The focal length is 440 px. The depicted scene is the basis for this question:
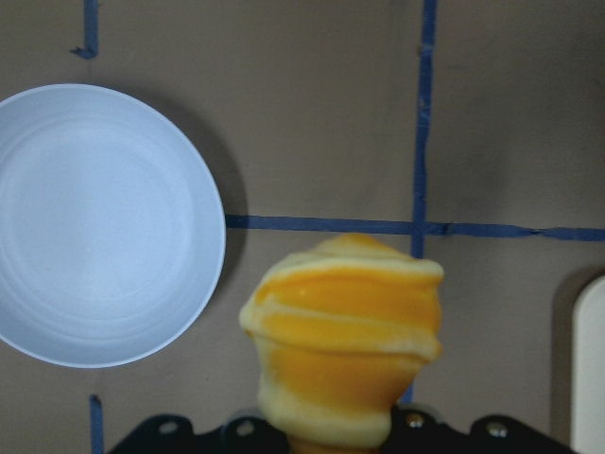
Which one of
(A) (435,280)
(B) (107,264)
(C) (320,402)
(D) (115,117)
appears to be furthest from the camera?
(B) (107,264)

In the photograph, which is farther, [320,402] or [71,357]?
[71,357]

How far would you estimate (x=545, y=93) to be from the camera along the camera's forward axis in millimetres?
325

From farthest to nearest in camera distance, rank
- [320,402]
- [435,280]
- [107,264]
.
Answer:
[107,264]
[435,280]
[320,402]

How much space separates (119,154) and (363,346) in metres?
0.268

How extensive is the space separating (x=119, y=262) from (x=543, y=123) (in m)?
0.334

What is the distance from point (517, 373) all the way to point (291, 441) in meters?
0.306

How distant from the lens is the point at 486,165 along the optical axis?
13.01 inches

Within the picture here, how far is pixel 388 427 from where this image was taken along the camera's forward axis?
111mm

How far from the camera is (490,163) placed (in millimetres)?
330

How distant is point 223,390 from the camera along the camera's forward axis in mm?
348

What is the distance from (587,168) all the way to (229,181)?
27.1 cm

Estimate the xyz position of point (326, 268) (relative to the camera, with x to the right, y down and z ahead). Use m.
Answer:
(0.006, 0.012, 0.128)

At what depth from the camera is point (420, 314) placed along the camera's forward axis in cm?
12.8

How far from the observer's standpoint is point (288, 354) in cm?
11.9

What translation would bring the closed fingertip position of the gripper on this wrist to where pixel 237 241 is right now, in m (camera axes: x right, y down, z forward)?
(-0.063, -0.047, 0.174)

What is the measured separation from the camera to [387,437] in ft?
0.352

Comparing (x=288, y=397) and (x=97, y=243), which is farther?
(x=97, y=243)

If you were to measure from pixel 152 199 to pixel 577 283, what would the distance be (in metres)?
0.333

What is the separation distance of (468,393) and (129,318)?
0.274 m

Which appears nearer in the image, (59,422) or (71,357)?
(71,357)

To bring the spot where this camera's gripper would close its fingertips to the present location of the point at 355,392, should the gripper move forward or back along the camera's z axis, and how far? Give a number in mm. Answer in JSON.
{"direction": "back", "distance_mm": 45}

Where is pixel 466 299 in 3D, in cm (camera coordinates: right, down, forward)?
(12.6, 5.6, 34.3)

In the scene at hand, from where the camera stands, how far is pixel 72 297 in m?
0.333

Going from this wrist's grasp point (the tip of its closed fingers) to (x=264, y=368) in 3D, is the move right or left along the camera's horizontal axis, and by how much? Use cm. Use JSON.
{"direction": "left", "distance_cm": 2.3}

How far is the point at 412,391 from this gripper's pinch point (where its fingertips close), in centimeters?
21.8

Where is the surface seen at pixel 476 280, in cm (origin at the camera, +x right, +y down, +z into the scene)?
(13.4, 4.1, 34.1)
